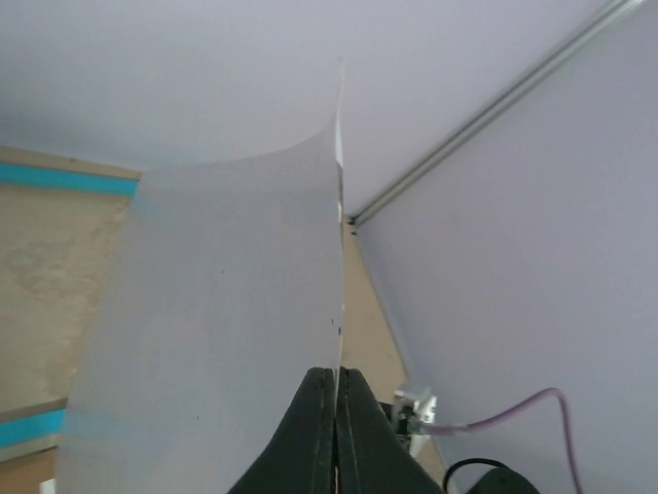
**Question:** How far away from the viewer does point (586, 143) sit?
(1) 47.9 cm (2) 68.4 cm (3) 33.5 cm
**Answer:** 2

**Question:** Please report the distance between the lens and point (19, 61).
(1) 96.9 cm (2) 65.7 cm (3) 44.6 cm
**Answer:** 3

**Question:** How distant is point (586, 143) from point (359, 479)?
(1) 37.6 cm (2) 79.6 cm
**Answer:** 2

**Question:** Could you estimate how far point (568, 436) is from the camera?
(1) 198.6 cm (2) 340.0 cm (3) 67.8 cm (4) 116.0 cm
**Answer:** 3

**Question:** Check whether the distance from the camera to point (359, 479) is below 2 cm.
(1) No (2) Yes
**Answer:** 1

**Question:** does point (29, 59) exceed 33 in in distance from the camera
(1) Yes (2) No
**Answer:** 2

